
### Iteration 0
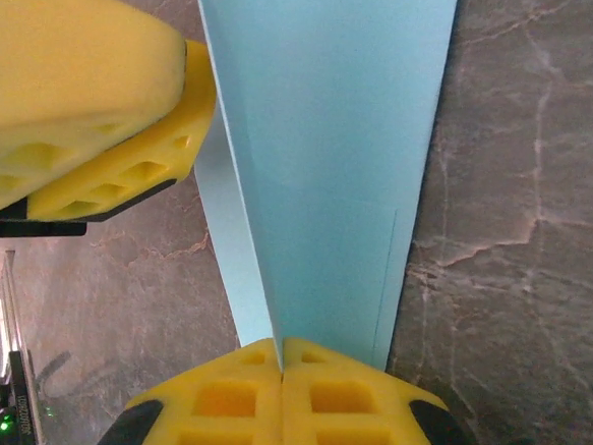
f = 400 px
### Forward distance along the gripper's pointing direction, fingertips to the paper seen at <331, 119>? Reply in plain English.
The forward distance from the fingertips along the tool axis to the paper seen at <331, 119> is 2.0 cm.

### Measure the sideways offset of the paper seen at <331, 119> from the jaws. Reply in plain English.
The left/right gap between the gripper fingers and the paper seen at <331, 119> measures 1.0 cm to the right.


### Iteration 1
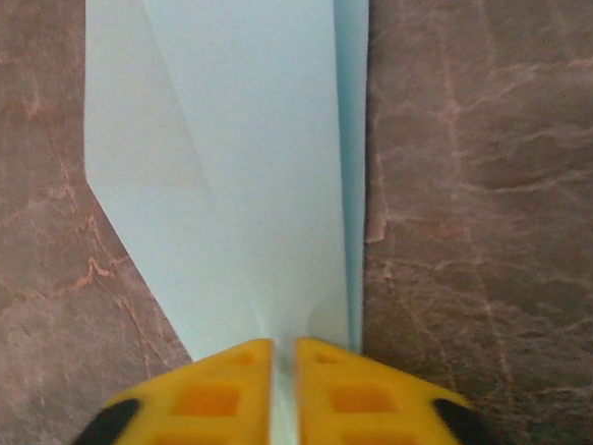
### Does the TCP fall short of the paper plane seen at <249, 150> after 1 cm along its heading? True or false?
true


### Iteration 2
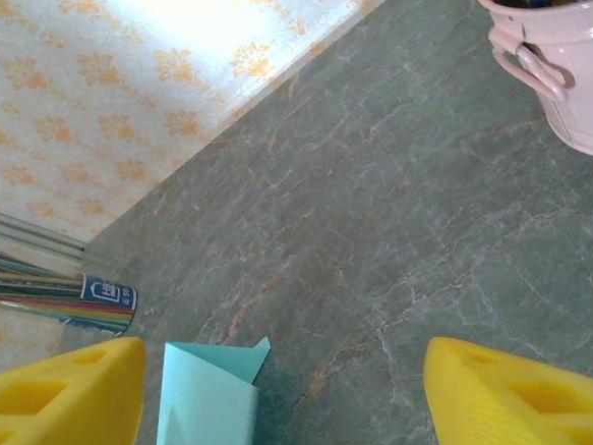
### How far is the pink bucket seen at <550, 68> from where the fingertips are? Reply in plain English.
Right now, the pink bucket seen at <550, 68> is 16.3 cm from the gripper tips.

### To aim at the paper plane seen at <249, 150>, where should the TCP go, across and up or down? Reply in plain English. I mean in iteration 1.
In the wrist camera view, aligning the jaws with the paper plane seen at <249, 150> takes a move of 0.9 cm to the left and 4.3 cm up.

